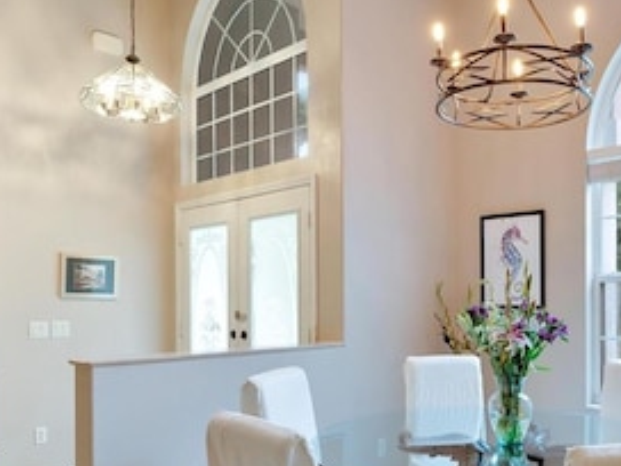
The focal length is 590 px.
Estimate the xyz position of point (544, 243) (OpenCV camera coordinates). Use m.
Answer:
(1.53, 0.07, 3.64)

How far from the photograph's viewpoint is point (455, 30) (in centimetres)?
437

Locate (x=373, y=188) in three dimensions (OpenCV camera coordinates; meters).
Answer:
(0.44, -0.27, 3.86)

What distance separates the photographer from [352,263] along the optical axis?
3725mm

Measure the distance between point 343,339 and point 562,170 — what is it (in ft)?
5.73

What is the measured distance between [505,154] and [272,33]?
1964 millimetres

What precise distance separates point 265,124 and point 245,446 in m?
3.40

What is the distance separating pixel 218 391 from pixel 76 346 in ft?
7.22

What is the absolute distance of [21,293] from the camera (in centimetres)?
467

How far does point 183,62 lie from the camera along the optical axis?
5.48 m

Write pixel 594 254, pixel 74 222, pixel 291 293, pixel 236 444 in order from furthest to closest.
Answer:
pixel 74 222 > pixel 291 293 > pixel 594 254 > pixel 236 444

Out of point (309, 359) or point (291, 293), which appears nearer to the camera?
point (309, 359)

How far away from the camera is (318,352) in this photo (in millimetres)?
3510

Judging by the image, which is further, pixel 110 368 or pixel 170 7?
pixel 170 7

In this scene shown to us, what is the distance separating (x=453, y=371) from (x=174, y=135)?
138 inches

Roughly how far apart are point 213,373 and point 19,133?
2.70 m

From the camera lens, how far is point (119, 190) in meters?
5.25

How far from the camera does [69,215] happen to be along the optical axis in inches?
196

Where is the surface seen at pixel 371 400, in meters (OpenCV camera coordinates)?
(0.41, 1.08, 3.71)

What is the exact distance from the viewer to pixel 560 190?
141 inches

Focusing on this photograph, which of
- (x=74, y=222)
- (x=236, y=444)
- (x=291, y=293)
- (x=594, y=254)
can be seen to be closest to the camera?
(x=236, y=444)

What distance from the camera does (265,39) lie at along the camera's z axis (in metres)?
4.76

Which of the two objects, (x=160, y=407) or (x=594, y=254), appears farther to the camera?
(x=594, y=254)
